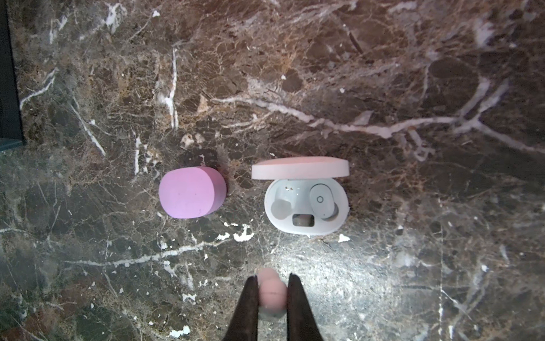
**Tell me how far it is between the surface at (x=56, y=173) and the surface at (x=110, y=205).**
11.6 centimeters

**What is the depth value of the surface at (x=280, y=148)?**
15.8 centimeters

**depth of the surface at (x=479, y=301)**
12.1 centimeters

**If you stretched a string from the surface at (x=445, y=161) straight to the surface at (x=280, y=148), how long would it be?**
11.0 centimeters

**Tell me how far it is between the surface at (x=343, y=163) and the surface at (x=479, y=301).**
12.5 centimeters

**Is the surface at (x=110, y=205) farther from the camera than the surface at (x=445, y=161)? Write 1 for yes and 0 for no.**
1

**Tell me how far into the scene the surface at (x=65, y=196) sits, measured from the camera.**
26.2 centimeters

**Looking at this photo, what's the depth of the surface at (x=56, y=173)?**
26.6 centimeters

